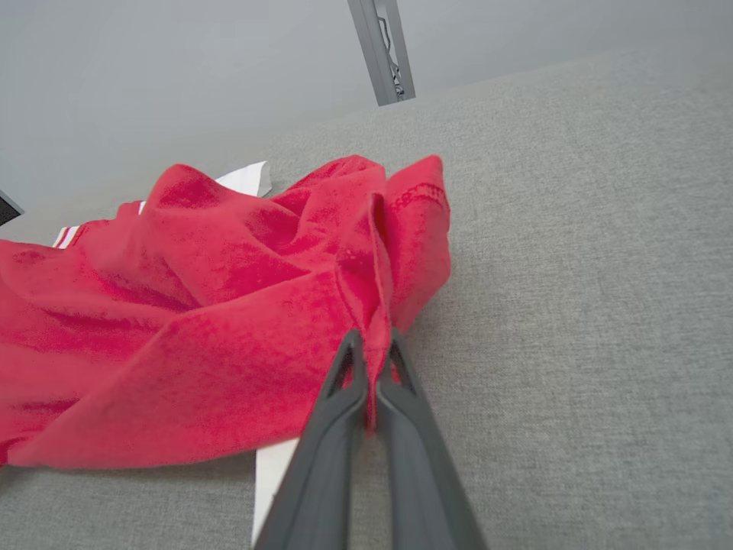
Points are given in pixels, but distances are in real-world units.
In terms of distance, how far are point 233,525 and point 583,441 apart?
13.8 centimetres

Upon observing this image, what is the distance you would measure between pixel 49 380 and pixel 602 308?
26.9 centimetres

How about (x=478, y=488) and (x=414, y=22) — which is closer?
(x=478, y=488)

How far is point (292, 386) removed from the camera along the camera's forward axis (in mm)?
132

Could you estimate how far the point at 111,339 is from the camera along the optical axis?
0.20 meters

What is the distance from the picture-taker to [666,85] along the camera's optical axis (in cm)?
25.9

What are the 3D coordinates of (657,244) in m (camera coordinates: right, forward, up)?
(0.135, 0.172, 0.014)

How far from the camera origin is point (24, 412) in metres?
0.19

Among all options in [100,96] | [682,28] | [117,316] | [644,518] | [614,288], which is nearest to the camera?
[644,518]

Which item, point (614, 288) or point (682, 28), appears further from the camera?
point (682, 28)

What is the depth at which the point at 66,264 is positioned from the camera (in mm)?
233

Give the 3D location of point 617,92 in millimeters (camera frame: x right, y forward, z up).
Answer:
(182, 268, 132)

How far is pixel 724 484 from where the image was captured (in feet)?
0.37

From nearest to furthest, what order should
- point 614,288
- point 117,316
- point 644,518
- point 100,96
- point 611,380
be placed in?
point 644,518 → point 611,380 → point 614,288 → point 117,316 → point 100,96

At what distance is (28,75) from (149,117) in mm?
232

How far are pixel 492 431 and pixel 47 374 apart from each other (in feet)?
0.73

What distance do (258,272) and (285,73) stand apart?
0.59 m

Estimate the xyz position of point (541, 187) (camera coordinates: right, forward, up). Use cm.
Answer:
(10.1, 21.7, 5.0)

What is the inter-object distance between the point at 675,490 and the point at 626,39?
65.6 cm

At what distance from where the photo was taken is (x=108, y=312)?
7.65 inches

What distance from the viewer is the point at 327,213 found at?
18.2 cm

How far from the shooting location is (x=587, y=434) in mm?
133
